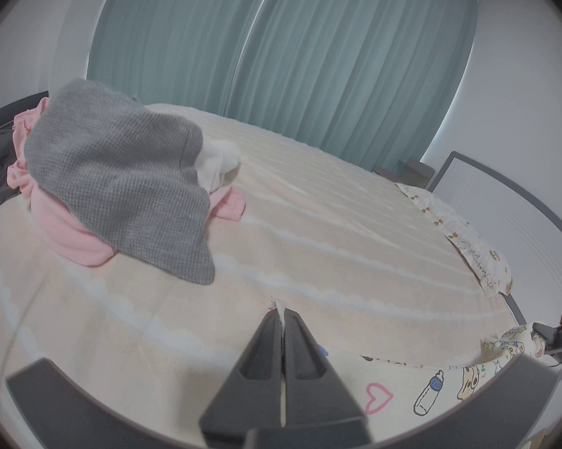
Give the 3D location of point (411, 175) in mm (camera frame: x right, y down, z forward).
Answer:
(1086, -408, 1188)

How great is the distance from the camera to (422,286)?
229mm

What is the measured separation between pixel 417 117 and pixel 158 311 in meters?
1.794

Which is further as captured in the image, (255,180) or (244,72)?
(244,72)

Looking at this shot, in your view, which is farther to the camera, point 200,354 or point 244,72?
point 244,72

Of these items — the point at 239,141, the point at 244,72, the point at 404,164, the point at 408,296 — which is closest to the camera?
the point at 408,296

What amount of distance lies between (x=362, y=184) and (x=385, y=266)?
47.7 cm

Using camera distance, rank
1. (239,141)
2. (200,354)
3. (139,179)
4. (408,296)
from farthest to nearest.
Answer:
1. (239,141)
2. (408,296)
3. (139,179)
4. (200,354)

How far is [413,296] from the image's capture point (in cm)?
20.3

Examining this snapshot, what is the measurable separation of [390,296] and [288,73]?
4.415 ft

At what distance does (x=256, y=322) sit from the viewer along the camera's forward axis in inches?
4.78

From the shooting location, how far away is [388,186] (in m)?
0.850

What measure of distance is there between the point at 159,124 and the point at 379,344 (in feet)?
0.991

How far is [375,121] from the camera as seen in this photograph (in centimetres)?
108.7

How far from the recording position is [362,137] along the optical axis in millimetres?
1174

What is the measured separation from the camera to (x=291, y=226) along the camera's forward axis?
237mm

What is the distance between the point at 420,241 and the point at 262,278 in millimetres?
451

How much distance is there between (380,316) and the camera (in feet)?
0.525

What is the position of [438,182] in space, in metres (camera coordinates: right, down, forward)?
(1.148, -0.308, 0.965)

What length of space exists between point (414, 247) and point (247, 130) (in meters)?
0.769

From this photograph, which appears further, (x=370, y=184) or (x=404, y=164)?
(x=404, y=164)

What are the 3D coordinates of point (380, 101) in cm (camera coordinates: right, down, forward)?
(73.7, -91.6, 99.6)

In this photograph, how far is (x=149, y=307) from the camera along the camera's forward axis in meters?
0.099
